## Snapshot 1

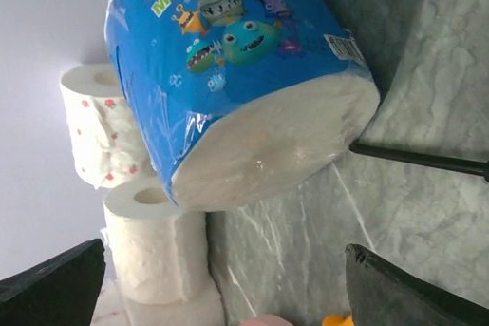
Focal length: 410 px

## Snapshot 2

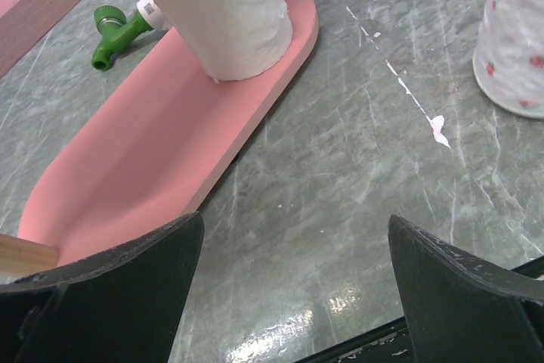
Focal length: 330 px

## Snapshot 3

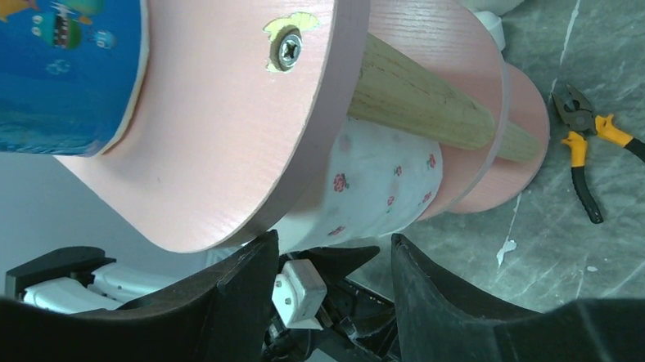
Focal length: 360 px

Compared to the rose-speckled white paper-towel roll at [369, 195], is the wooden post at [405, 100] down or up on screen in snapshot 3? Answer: up
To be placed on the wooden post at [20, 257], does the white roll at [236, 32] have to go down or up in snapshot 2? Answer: down
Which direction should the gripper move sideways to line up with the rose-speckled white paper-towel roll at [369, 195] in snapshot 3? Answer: right
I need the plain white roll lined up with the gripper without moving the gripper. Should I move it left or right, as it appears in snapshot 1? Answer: right
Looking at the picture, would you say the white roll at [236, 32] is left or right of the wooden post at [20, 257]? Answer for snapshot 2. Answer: right
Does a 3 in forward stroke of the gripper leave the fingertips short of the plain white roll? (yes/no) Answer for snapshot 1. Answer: yes
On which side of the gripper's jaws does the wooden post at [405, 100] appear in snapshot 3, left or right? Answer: right
